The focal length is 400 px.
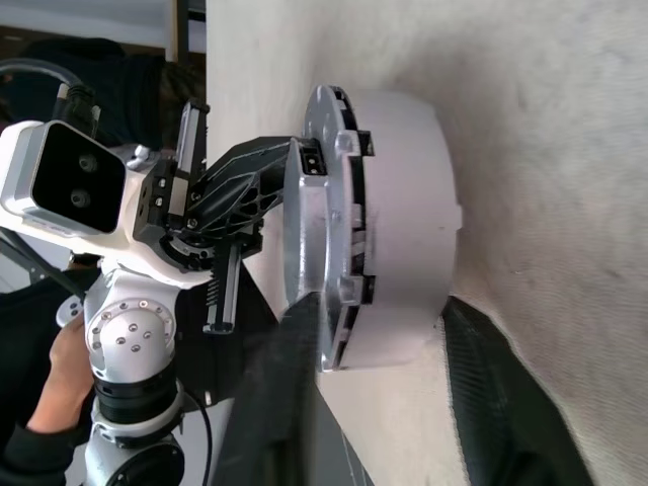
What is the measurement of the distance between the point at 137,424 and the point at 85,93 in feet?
0.71

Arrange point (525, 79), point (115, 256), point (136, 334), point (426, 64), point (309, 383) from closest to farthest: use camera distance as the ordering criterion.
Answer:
1. point (309, 383)
2. point (525, 79)
3. point (426, 64)
4. point (115, 256)
5. point (136, 334)

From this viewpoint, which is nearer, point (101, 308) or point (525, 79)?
point (525, 79)

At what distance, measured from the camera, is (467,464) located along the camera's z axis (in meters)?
0.08

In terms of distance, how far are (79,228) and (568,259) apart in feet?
0.59

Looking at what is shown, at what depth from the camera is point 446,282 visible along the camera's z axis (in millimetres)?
84

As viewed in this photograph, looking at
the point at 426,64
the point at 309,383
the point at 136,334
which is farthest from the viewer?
the point at 136,334

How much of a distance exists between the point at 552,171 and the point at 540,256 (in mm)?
19

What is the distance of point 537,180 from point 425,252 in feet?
0.11

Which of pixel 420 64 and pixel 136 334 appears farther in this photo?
pixel 136 334

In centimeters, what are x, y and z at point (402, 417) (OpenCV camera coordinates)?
(3.0, 6.5, 15.0)

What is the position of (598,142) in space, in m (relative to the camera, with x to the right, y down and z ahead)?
(0.053, -0.020, 0.077)

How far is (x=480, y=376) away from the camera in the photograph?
7.3 cm

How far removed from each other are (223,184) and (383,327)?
0.11 meters

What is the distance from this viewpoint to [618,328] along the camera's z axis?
0.254 feet

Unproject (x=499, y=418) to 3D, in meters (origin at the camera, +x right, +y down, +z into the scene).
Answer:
(0.029, 0.029, 0.066)

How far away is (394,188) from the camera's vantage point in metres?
0.08

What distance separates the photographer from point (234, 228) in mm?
182

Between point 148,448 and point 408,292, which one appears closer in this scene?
point 408,292

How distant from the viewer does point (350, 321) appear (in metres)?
0.09

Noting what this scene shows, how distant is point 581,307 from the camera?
0.274 feet

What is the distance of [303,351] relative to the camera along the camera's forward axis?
73mm

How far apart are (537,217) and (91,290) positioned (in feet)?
0.84
